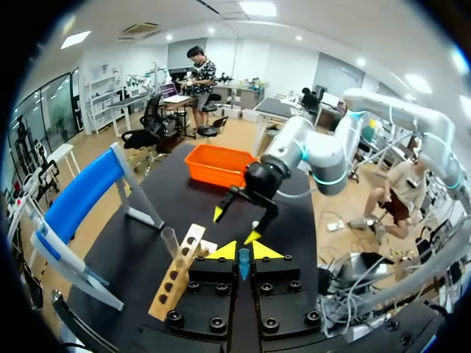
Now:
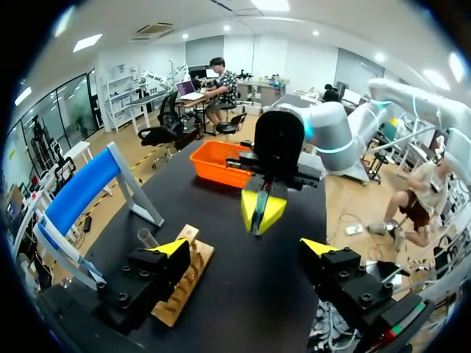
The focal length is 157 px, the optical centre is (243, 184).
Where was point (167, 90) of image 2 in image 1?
[149, 92]
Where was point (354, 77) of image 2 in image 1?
[333, 81]
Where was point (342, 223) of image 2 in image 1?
[323, 221]
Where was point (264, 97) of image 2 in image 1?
[244, 100]
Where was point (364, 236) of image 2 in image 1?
[346, 231]
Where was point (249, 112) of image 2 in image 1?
[229, 116]
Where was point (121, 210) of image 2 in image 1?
[116, 215]
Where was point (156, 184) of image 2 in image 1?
[150, 187]
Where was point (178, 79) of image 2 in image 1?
[159, 81]
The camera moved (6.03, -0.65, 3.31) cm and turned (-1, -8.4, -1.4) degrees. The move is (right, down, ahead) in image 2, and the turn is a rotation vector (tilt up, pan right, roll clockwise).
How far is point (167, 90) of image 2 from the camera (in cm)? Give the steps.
In image 1: (149, 92)
Lens distortion: too large to triangulate
Depth by eye ≈ 215.8 cm
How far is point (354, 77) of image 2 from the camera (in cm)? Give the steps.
In image 1: (333, 81)
Lens distortion: too large to triangulate
Depth by eye ≈ 308.3 cm
